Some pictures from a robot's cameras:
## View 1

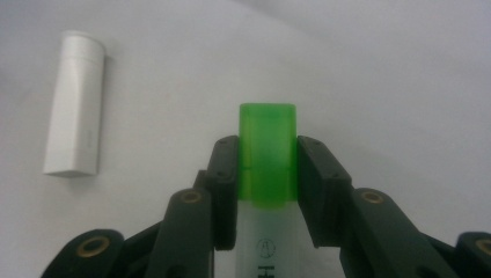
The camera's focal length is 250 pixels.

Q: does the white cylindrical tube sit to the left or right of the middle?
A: left
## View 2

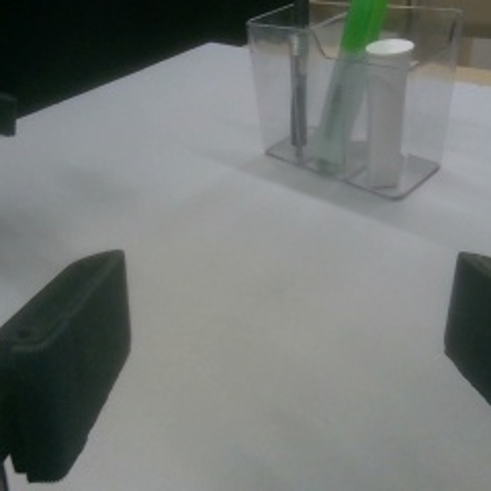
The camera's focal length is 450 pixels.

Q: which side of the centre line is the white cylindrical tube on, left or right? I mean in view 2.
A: right
